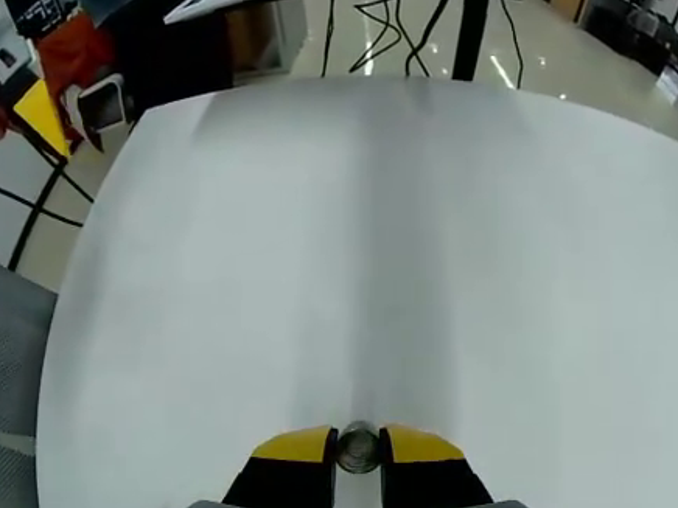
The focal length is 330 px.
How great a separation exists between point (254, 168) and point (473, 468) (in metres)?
0.271

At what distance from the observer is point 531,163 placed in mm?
256

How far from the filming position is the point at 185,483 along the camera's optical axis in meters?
0.146

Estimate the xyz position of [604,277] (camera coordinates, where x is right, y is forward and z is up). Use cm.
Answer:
(20.6, 19.6, -1.2)

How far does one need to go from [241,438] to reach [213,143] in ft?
0.846

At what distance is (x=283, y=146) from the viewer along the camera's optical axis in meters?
0.278

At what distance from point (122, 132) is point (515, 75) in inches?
97.96

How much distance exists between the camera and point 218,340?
0.193 meters

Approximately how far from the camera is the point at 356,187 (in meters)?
0.247

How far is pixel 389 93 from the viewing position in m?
0.313

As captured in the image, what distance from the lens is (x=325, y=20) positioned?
230.0cm

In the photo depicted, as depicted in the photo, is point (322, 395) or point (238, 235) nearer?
point (322, 395)

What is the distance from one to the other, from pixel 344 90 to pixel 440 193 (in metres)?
0.166

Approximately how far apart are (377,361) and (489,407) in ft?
0.239

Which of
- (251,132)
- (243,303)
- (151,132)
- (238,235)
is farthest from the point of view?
(151,132)

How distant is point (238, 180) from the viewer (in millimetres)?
261

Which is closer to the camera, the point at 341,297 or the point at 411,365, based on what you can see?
the point at 411,365

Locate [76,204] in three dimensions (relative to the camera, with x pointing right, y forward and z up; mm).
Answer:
(-1314, 1257, 289)

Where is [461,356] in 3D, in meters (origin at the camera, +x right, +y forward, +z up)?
(0.072, 0.178, -0.060)

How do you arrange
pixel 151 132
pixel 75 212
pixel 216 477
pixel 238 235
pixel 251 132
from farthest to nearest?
pixel 75 212 > pixel 151 132 > pixel 251 132 > pixel 238 235 > pixel 216 477

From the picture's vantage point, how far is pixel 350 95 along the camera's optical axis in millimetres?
315

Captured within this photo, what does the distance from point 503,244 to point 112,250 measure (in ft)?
1.029

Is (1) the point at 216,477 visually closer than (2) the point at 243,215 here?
Yes
